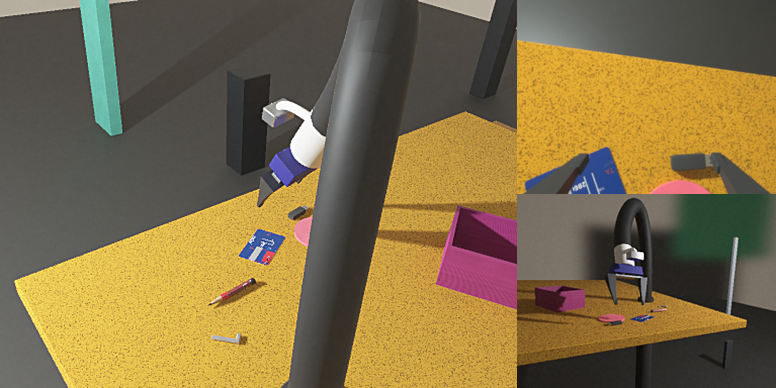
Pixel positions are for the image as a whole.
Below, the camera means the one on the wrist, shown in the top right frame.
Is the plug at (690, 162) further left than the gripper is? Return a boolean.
False
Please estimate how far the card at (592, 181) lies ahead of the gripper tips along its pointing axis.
Approx. 3.6 centimetres
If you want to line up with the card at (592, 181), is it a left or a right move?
Left
